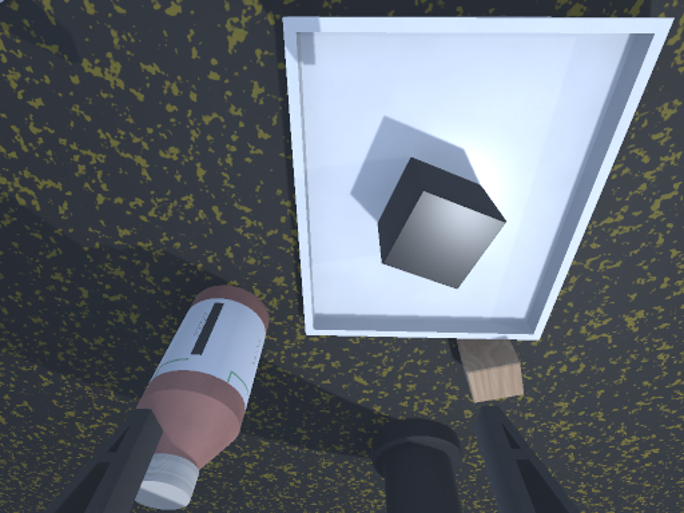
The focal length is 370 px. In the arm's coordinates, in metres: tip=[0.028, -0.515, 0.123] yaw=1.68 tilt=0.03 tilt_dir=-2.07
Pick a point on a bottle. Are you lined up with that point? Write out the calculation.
Bottle: at (202, 390)
Where the gripper would land: (337, 196)
Gap right in the image ≈ -0.073 m
Gap up in the image ≈ -0.075 m
Image right, in the arm's axes = (cos(yaw), sin(yaw)) = (cos(1.68), sin(1.68)) = (-0.109, 0.994)
Image up, in the arm's axes = (-sin(yaw), cos(yaw)) = (-0.994, -0.109)
Move = gap right * image right + gap up * image up = -0.073 * (-0.109, 0.994) + (-0.075) * (-0.994, -0.109) = (0.083, -0.064) m
Target = tip + move = (0.028, -0.515) + (0.083, -0.064) = (0.111, -0.579) m
Length of the move = sqrt(0.083^2 + (-0.064)^2) = 0.105 m
Lined up (within 0.02 m)? 0.105 >= 0.02, so no
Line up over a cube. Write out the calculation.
Cube: at (437, 225)
Where the gripper would land: (337, 196)
Gap right in the image ≈ 0.052 m
Gap up in the image ≈ 0.006 m, ignoring height (the point only appears below the landing spot because of the viewpoint)
Image right, in the arm's axes = (cos(yaw), sin(yaw)) = (cos(1.68), sin(1.68)) = (-0.109, 0.994)
Image up, in the arm's axes = (-sin(yaw), cos(yaw)) = (-0.994, -0.109)
Move = gap right * image right + gap up * image up = 0.052 * (-0.109, 0.994) + 0.006 * (-0.994, -0.109) = (-0.012, 0.051) m
Target = tip + move = (0.028, -0.515) + (-0.012, 0.051) = (0.016, -0.464) m
Length of the move = sqrt((-0.012)^2 + 0.051^2) = 0.052 m
Lined up already (within 0.02 m)? 0.052 >= 0.02, so no
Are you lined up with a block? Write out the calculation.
Block: at (490, 368)
Where the gripper would land: (337, 196)
Gap right in the image ≈ 0.106 m
Gap up in the image ≈ -0.117 m
Image right, in the arm's axes = (cos(yaw), sin(yaw)) = (cos(1.68), sin(1.68)) = (-0.109, 0.994)
Image up, in the arm's axes = (-sin(yaw), cos(yaw)) = (-0.994, -0.109)
Move = gap right * image right + gap up * image up = 0.106 * (-0.109, 0.994) + (-0.117) * (-0.994, -0.109) = (0.105, 0.118) m
Target = tip + move = (0.028, -0.515) + (0.105, 0.118) = (0.133, -0.397) m
Length of the move = sqrt(0.105^2 + 0.118^2) = 0.158 m
Lined up (within 0.02 m)? 0.158 >= 0.02, so no
